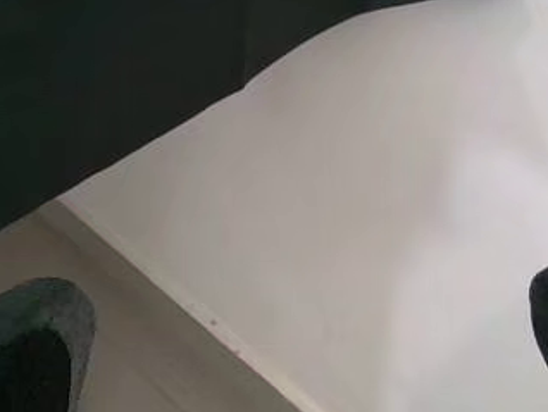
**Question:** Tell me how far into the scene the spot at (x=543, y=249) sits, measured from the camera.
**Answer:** 56.3 centimeters

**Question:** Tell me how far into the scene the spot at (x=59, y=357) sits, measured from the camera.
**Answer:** 8.5 centimeters

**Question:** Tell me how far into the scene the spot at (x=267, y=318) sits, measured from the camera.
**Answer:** 88.6 centimeters

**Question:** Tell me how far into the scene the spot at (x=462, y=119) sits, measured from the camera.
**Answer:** 55.9 centimeters

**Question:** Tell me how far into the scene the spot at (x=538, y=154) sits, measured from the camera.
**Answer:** 53.0 centimeters

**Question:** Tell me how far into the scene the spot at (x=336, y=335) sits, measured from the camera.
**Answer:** 81.9 centimeters

